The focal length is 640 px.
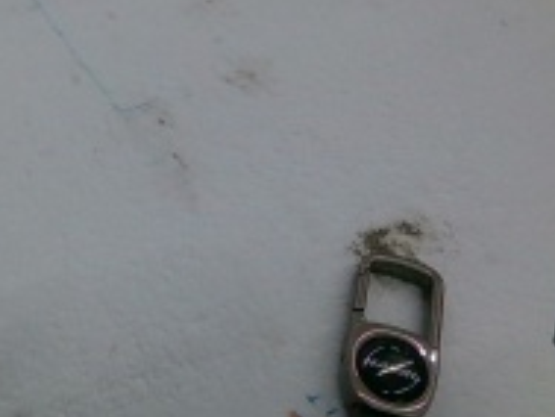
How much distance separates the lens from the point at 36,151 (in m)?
0.177

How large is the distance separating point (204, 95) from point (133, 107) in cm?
2.3

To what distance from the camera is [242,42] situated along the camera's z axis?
22.0 cm

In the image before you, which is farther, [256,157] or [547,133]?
[547,133]

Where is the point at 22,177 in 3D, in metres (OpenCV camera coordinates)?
(-0.072, -0.009, 0.171)

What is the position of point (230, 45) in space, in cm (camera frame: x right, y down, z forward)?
(-1.7, -5.6, 21.8)

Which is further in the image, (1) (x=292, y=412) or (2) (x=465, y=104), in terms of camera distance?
(2) (x=465, y=104)

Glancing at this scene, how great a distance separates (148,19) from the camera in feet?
0.719

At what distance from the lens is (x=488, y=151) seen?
208 mm

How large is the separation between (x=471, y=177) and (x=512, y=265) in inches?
1.19

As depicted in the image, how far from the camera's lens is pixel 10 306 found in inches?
5.87

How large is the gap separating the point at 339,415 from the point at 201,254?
0.171 ft

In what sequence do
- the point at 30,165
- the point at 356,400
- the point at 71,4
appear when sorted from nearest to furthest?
the point at 356,400
the point at 30,165
the point at 71,4

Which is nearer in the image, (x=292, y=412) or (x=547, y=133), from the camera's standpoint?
(x=292, y=412)

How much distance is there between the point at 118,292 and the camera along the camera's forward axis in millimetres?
157

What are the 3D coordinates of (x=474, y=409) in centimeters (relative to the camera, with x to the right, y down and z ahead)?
(4.5, 4.7, 15.7)

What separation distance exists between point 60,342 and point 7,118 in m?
0.075

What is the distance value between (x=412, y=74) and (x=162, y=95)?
0.086m

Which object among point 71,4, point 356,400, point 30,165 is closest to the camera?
point 356,400

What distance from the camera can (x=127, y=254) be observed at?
0.164 m

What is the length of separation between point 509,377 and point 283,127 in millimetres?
92

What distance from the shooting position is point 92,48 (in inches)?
8.11

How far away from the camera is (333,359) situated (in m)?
0.158
